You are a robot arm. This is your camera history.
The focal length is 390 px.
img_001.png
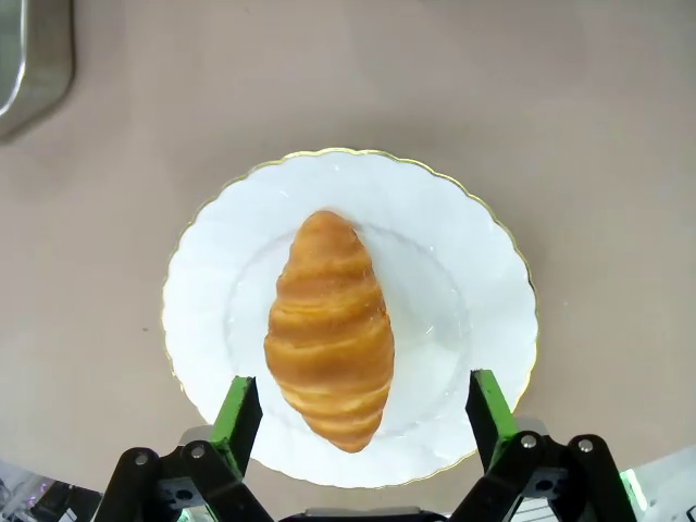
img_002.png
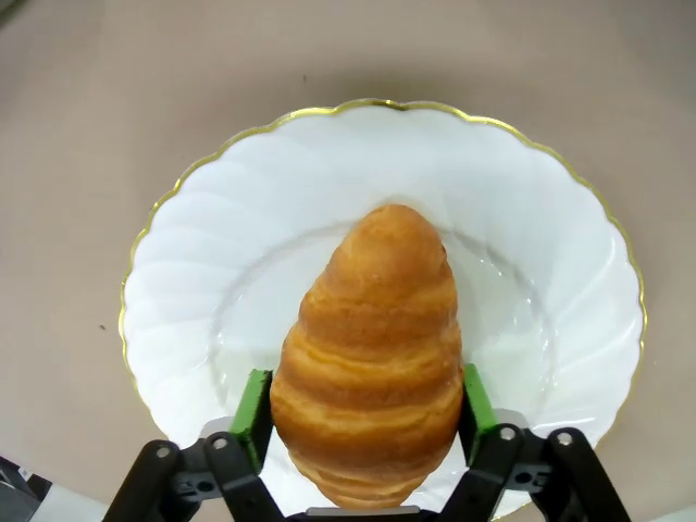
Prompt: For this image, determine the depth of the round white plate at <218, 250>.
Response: Approximately 13.3 cm

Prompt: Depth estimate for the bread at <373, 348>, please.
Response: Approximately 11.1 cm

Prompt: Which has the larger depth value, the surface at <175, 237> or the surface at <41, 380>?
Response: The surface at <41, 380>

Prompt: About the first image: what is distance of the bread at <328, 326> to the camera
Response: Approximately 18.4 cm

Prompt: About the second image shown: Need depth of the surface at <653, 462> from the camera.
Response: Approximately 17.3 cm

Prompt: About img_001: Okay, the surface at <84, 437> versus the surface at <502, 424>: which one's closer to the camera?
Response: The surface at <502, 424>

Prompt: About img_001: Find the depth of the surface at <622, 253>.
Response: Approximately 19.7 cm

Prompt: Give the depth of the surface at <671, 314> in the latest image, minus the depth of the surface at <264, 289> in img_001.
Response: -8.5 cm

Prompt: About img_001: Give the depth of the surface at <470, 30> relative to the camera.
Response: Approximately 17.2 cm

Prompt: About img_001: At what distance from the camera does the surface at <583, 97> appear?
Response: Approximately 17.4 cm

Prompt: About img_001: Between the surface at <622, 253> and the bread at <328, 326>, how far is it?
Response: Approximately 17.8 cm

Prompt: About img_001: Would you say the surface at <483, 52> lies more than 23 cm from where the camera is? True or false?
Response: False

